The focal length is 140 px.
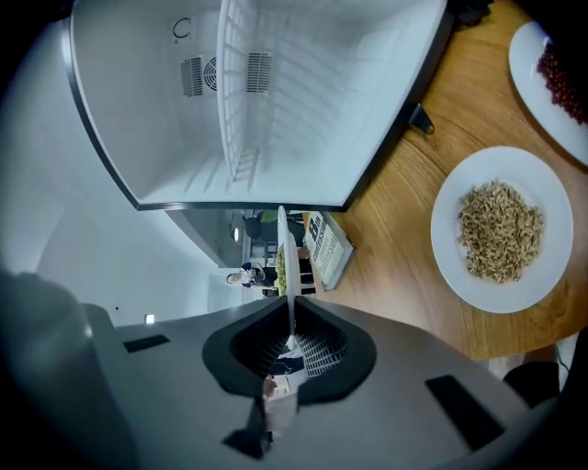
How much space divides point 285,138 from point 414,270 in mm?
395

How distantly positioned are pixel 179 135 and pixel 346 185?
1.397 ft

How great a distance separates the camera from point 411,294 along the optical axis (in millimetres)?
159

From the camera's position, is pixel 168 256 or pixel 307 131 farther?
pixel 168 256

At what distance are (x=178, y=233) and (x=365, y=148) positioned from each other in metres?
2.454

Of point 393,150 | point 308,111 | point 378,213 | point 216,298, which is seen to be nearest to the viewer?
point 393,150

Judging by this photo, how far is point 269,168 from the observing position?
0.280 metres

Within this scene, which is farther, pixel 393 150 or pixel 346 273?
pixel 346 273

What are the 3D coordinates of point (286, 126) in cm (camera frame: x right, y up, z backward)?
(-2.1, 26.2, -29.9)

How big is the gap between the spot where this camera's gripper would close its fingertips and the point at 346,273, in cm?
27.4

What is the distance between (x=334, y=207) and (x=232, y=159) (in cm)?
21.3

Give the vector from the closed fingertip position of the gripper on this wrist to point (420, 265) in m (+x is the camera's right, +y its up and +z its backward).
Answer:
(0.181, 0.005, -0.045)

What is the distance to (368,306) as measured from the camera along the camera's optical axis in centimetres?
24.7

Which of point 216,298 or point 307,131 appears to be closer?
point 307,131

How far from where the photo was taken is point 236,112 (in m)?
0.187

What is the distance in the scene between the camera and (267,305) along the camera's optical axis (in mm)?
91

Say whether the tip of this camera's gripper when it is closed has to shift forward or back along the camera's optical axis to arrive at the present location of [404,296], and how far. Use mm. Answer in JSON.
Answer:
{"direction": "forward", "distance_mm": 63}

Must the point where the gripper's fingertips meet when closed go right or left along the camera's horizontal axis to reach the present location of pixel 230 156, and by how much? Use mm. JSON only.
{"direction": "left", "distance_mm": 102}

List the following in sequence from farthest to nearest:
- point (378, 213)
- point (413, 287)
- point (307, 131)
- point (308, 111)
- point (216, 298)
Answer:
point (216, 298) → point (307, 131) → point (308, 111) → point (378, 213) → point (413, 287)

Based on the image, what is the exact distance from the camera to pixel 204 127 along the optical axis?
263 mm

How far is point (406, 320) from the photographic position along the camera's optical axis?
15.7 centimetres

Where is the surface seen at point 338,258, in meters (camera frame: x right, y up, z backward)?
(0.102, -0.064, -0.312)

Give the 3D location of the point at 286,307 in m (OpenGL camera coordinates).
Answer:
(-0.006, -0.058, -0.096)

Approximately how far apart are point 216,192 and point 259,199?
78 millimetres

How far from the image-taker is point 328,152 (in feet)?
1.029

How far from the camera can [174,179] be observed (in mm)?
215

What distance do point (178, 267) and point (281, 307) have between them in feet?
13.277
